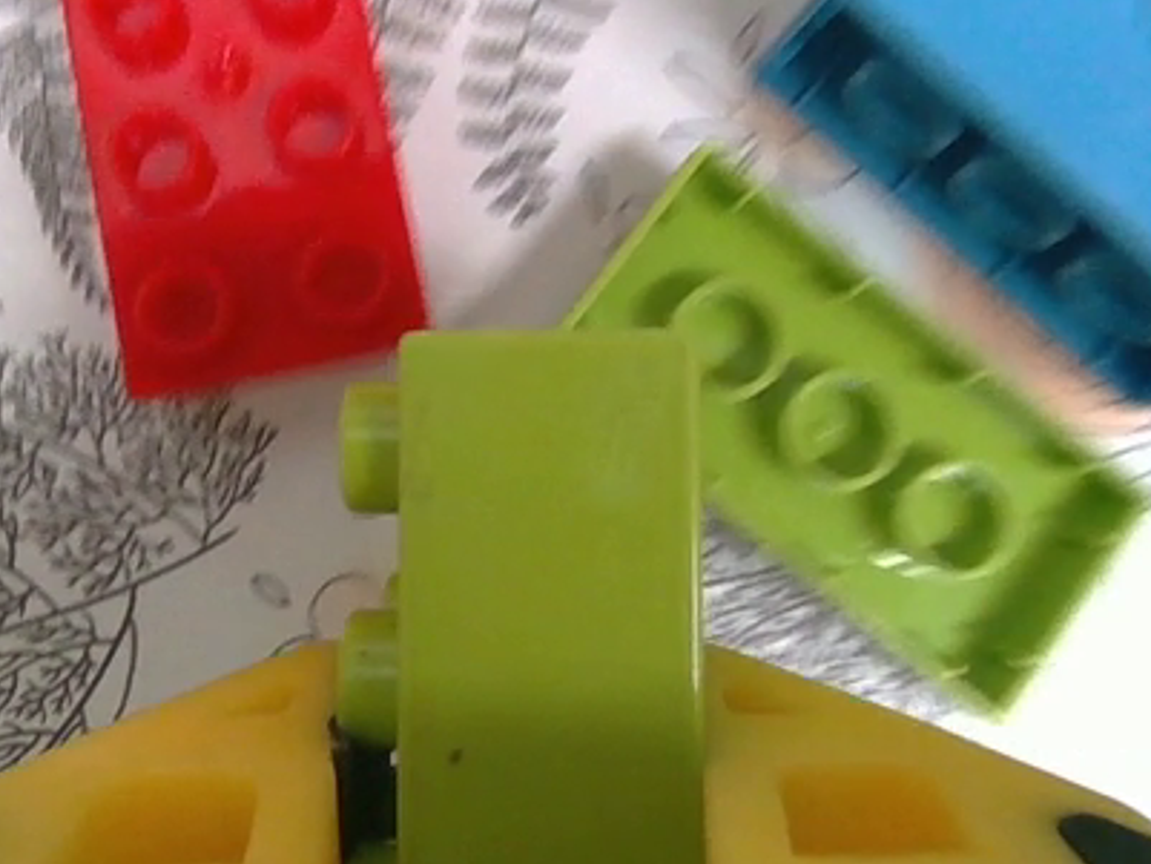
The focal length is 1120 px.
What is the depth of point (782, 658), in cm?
13.1
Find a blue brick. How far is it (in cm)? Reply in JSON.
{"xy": [1003, 73], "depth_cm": 10.9}
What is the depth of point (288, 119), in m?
0.116
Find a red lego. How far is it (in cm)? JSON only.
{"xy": [256, 233], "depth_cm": 11.5}
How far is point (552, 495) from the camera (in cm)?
7.2
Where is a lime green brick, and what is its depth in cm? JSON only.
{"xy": [543, 483], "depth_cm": 7.3}
